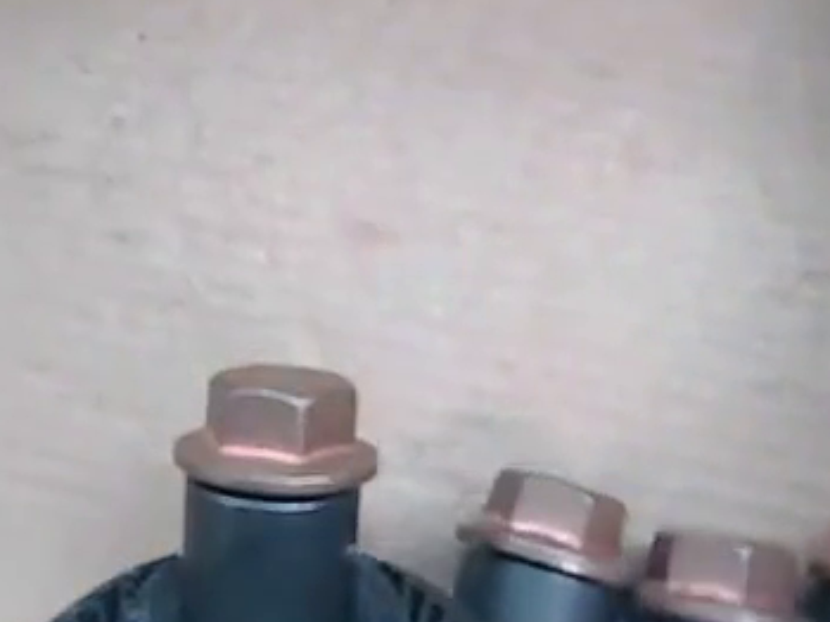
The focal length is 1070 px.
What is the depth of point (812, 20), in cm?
15.4
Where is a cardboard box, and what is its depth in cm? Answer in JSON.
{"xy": [653, 146], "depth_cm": 15.4}
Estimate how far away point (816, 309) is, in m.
0.147
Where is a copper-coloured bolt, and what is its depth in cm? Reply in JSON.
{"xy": [537, 518], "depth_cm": 12.6}
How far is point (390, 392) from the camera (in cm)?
15.1
